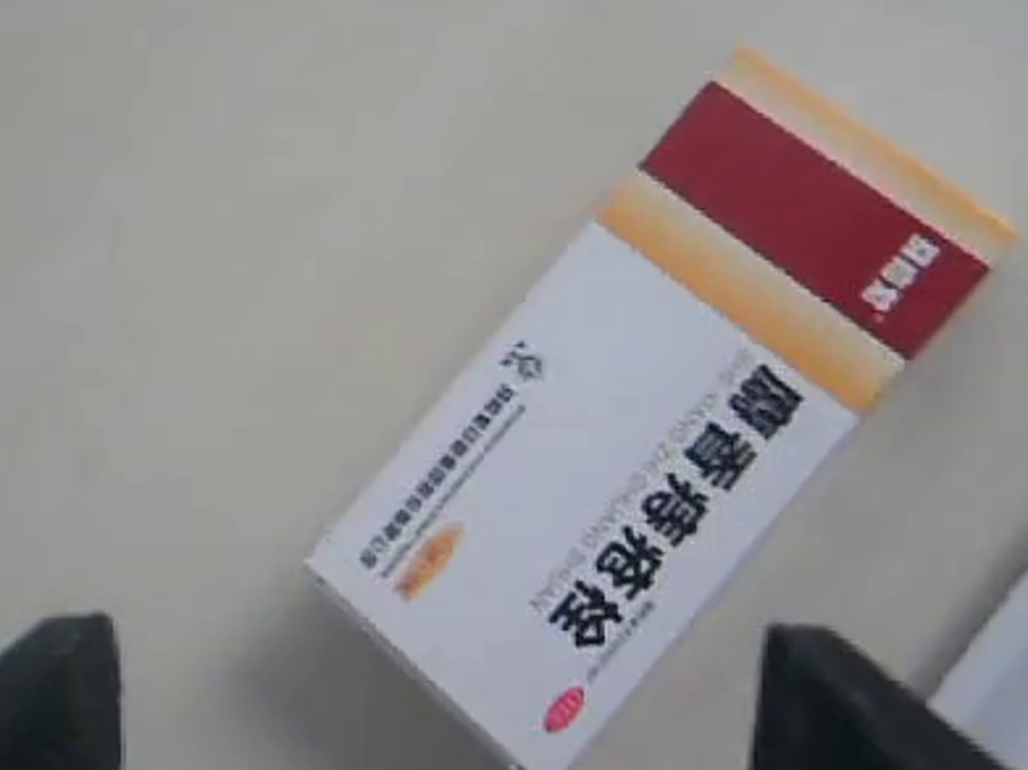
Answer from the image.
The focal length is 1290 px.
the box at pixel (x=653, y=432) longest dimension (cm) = 12.3
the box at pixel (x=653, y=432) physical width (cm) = 5.9
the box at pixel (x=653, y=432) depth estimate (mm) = 226
